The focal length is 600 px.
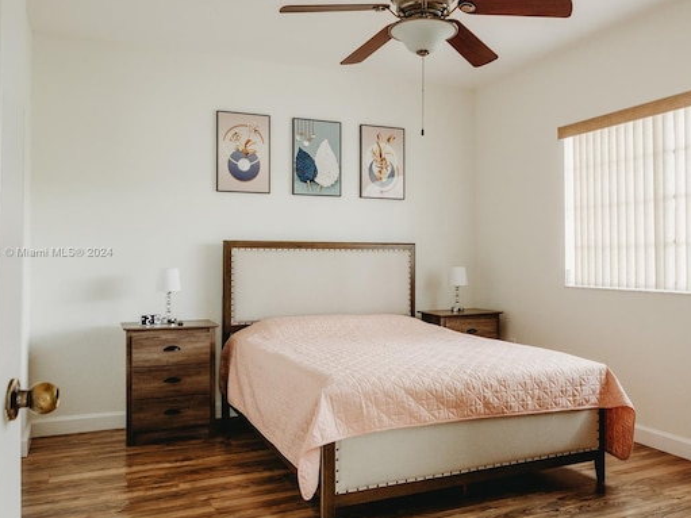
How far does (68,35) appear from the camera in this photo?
424 centimetres

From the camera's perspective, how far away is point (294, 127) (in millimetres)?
4813

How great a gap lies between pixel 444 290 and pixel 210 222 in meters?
2.14

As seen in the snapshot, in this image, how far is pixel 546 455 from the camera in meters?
3.03

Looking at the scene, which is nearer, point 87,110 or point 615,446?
point 615,446

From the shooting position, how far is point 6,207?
89 cm

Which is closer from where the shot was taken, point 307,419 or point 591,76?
point 307,419

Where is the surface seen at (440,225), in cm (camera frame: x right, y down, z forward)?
(86, -31, 539)

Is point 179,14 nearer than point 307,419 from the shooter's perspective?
No

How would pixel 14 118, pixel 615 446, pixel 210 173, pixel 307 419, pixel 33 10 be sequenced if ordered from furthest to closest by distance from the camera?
pixel 210 173 → pixel 33 10 → pixel 615 446 → pixel 307 419 → pixel 14 118

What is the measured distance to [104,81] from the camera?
4353 millimetres

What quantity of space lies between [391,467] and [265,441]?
0.96 m

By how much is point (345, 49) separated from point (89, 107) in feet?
6.13

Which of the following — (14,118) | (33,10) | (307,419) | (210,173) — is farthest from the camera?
(210,173)

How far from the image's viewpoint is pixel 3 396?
893mm

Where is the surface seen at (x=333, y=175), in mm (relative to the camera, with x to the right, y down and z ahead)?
(-98, -689, 4944)

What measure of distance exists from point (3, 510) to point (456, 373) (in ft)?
7.36

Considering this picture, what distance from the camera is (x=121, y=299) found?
172 inches

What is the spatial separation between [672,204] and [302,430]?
268 cm

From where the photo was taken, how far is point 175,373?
4.02 meters

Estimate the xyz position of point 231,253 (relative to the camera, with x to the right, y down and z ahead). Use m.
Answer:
(-0.84, -0.04, 4.50)

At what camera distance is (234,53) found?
4.57 metres

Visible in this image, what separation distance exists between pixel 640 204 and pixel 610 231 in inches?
12.5
